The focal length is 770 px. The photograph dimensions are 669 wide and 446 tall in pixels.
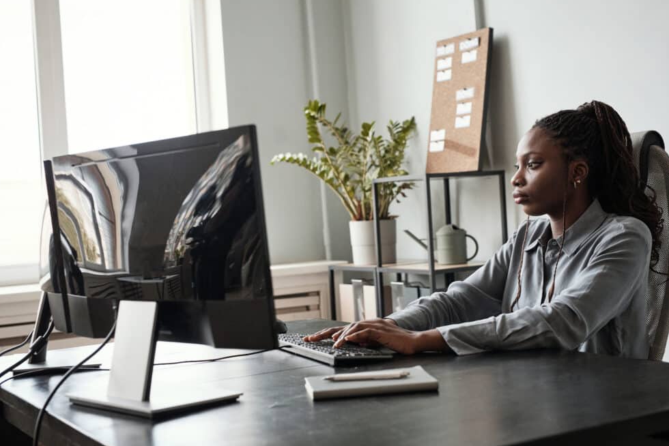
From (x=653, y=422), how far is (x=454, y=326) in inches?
22.6

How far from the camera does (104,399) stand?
1.28 m

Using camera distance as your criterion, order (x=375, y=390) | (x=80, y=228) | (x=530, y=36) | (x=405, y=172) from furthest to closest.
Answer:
(x=405, y=172)
(x=530, y=36)
(x=80, y=228)
(x=375, y=390)

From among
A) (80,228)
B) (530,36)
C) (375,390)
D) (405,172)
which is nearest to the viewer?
(375,390)

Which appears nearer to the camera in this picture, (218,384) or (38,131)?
(218,384)

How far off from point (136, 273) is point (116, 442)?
1.16ft

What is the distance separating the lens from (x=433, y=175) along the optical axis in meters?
3.04

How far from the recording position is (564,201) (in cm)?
183

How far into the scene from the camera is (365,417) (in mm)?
1072

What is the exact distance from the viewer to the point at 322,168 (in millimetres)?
3601

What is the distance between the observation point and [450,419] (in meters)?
1.03

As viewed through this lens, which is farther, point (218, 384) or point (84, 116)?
point (84, 116)

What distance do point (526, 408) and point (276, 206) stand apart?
119 inches

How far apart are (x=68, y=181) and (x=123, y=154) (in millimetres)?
213

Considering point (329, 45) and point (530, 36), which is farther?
point (329, 45)

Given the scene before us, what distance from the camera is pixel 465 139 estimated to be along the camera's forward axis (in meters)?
3.14

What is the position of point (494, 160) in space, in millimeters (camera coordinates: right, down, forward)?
(661, -258, 3187)

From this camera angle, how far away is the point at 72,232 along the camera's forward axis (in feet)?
4.95

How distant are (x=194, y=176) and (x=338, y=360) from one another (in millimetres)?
460

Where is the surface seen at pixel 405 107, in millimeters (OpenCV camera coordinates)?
(342, -555, 3706)

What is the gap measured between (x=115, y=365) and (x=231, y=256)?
0.32 metres

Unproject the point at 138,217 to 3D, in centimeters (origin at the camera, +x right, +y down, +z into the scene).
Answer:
(-33, -1, 131)

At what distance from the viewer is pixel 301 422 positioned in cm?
107
